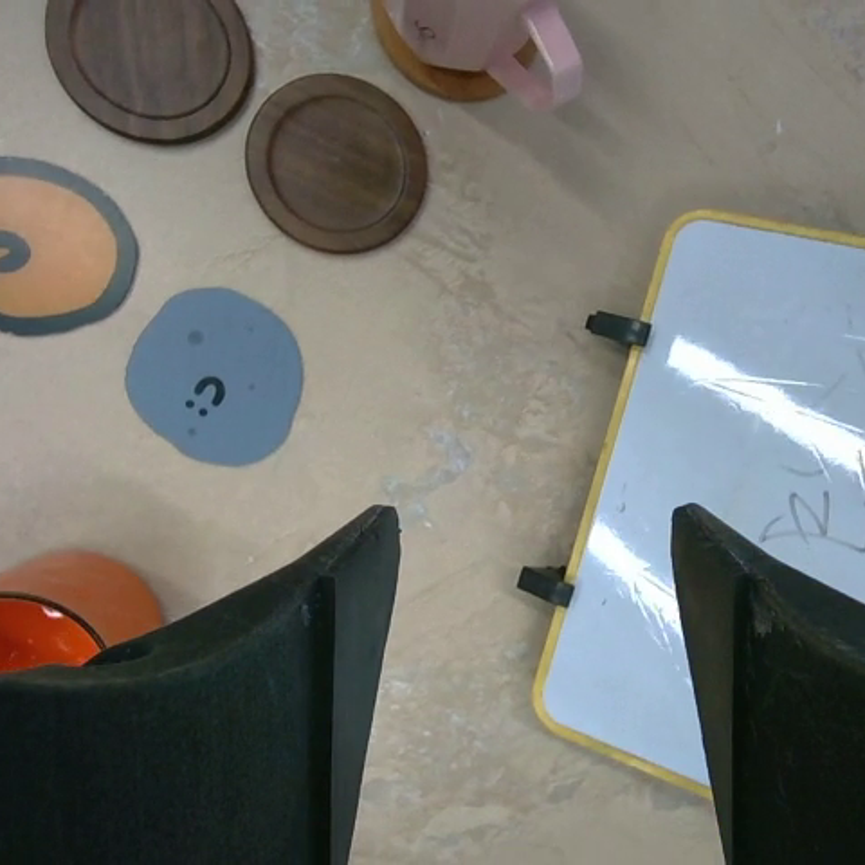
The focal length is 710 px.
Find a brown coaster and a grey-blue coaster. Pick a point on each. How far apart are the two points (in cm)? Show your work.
Brown coaster: at (157, 71), depth ≈ 33.7 cm
Grey-blue coaster: at (217, 364), depth ≈ 36.0 cm
Difference across the image ≈ 14.1 cm
Depth difference = 36.0 - 33.7 = 2.3 cm
Distance = √(difference across the image² + depth difference²) = √(14.1² + 2.3²) = 14.3 cm
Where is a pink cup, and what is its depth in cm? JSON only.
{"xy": [453, 35], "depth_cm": 30.9}
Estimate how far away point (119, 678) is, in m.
0.058
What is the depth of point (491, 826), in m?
0.422
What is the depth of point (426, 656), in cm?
40.3
